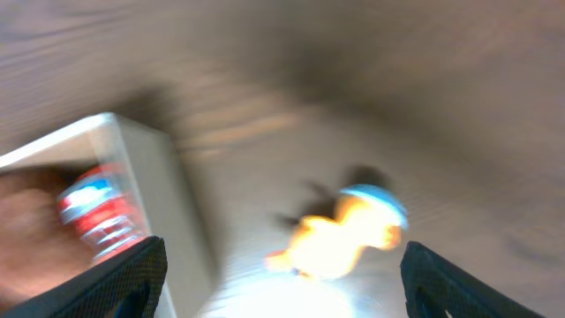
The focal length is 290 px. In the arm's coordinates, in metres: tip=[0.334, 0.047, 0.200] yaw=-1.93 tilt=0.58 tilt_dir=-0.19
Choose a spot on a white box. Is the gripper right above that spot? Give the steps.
White box: pixel (104, 138)
Spot straight below the gripper: (302, 219)
Error right in the image ≈ -0.161 m
Error up in the image ≈ 0.070 m
Image right, in the arm's axes = (cos(yaw), sin(yaw)) = (cos(-1.93), sin(-1.93)) = (-0.352, -0.936)
Image up, in the arm's axes = (-sin(yaw), cos(yaw)) = (0.936, -0.352)
Move = error right × image right + error up × image up = -0.161 × (-0.352, -0.936) + 0.070 × (0.936, -0.352) = (0.122, 0.126) m
Goal = tip + move = (0.334, 0.047) + (0.122, 0.126) = (0.456, 0.173) m
Distance to move = √(0.122² + 0.126²) = 0.175 m
Lined up (within 0.02 m)? 0.175 ≥ 0.02, so no
